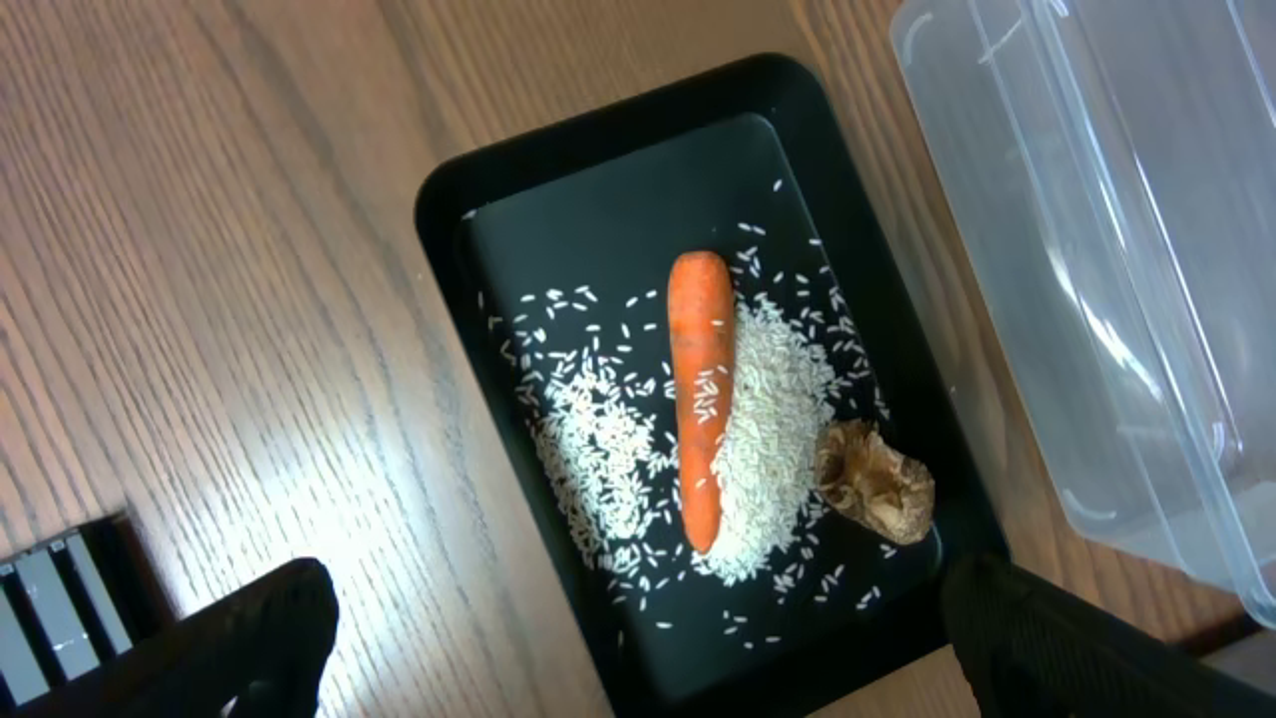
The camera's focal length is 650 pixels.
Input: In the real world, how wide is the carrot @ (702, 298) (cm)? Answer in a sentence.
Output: The breadth of the carrot @ (702, 298) is about 2.4 centimetres.
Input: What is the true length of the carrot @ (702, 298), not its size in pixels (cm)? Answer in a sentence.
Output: Measured end to end, the carrot @ (702, 298) is approximately 13.2 centimetres.
